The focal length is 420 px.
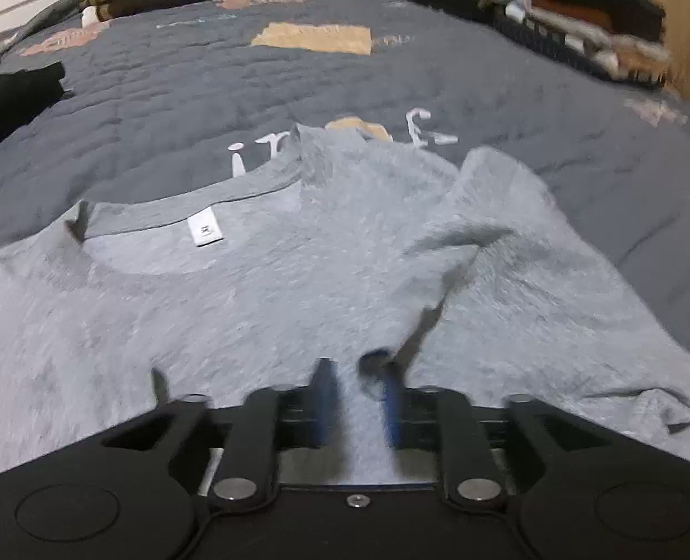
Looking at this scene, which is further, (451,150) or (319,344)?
(451,150)

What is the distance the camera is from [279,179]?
0.267 meters

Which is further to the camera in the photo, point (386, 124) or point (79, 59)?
point (79, 59)

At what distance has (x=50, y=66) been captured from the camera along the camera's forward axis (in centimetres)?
39.3

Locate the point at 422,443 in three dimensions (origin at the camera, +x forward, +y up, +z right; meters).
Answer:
(0.095, -0.040, 0.019)

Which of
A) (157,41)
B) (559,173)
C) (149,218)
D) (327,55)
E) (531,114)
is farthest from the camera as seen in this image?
(157,41)

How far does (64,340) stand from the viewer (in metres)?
0.165

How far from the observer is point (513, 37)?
2.281 feet

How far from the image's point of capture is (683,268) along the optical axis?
23.5cm

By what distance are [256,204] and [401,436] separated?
18.7 centimetres

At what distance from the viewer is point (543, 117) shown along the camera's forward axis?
393 millimetres

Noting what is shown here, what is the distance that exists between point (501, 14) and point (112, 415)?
952 mm

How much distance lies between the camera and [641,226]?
267mm

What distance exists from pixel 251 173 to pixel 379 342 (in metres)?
0.164

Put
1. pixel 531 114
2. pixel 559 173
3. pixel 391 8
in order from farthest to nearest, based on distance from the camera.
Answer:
1. pixel 391 8
2. pixel 531 114
3. pixel 559 173

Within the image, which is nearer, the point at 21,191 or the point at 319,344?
the point at 319,344

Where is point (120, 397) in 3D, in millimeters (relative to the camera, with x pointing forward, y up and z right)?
(149, -49, -93)

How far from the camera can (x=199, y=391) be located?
159 mm

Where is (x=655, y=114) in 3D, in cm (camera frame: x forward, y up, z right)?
(46.5, 25.1, 47.2)

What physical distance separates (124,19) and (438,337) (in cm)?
111.1

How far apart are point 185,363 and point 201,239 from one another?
8.4 cm

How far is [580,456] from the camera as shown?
0.206ft

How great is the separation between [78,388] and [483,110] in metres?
0.416
